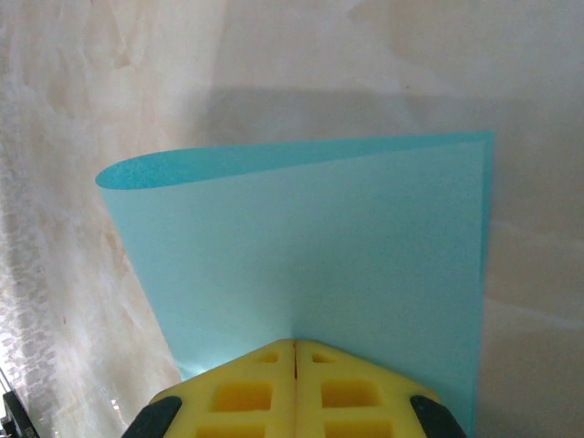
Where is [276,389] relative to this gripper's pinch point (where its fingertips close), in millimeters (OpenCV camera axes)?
(-3, -4, -26)

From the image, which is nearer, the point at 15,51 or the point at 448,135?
the point at 448,135

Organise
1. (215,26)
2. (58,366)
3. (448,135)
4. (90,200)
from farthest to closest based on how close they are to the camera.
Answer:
(58,366), (90,200), (215,26), (448,135)

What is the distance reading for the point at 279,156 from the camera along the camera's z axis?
0.080 metres

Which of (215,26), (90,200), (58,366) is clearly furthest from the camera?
(58,366)

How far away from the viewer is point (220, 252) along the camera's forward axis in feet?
0.315

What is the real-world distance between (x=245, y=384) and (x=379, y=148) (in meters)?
0.053

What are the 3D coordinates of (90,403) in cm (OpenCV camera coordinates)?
(-13.0, 11.7, 22.9)

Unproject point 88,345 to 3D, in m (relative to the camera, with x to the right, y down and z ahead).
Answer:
(-0.120, 0.072, 0.210)

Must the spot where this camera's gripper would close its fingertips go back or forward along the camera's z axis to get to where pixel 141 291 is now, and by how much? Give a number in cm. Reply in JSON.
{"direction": "forward", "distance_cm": 5.6}

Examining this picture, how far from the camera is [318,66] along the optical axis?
75 millimetres

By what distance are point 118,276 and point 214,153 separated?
100 mm

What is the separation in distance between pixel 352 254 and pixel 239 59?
5.6cm

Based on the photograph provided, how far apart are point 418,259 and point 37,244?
25.9 centimetres

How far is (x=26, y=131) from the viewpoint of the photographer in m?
0.209

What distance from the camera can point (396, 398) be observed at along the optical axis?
6.3 cm

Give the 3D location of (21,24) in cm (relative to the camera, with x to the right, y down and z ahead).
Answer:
(-13.8, -10.2, 18.2)

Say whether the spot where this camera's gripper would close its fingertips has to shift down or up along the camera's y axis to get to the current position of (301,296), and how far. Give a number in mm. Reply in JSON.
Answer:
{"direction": "up", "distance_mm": 18}

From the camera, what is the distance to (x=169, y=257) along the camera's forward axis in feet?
0.361

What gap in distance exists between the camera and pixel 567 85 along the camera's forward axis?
1.95 inches

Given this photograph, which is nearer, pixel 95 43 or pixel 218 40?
pixel 218 40

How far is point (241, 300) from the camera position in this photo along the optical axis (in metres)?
0.098

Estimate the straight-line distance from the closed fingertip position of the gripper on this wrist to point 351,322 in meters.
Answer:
0.024

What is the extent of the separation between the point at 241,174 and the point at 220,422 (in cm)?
5.0

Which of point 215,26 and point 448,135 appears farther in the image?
point 215,26

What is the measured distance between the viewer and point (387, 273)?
7.0cm

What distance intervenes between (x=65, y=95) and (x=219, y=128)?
111 mm
